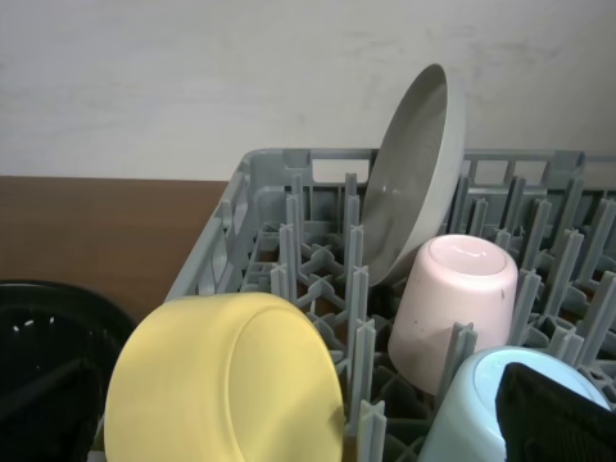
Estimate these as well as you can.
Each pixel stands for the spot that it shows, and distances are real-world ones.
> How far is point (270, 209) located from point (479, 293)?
Measured in 3D, the distance from point (270, 209) to point (479, 293) is 285 millimeters.
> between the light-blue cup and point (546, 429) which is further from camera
Looking at the light-blue cup and point (546, 429), the one further back is the light-blue cup.
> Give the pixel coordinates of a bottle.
The camera can't see the bottle from here.
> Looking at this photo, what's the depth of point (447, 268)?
Point (447, 268) lies at roughly 248 millimeters from the camera.
